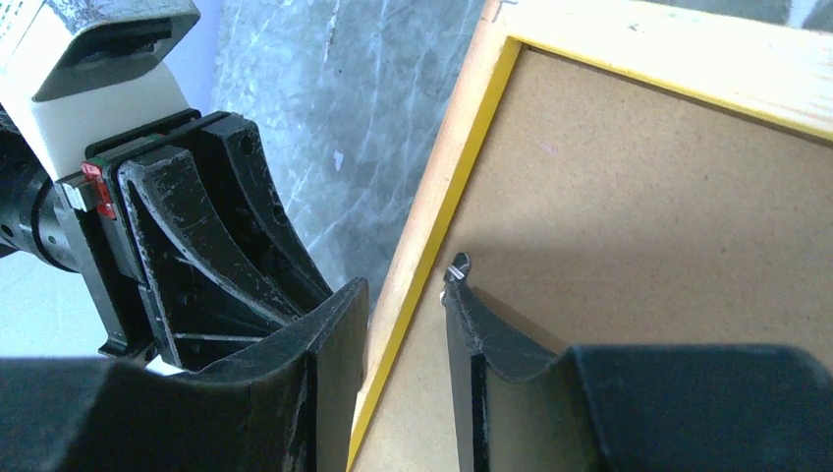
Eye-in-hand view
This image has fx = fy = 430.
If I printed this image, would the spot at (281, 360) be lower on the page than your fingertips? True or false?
true
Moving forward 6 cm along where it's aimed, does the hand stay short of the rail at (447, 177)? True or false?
false
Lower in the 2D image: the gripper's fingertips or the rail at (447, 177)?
the gripper's fingertips
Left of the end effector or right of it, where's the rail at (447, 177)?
right
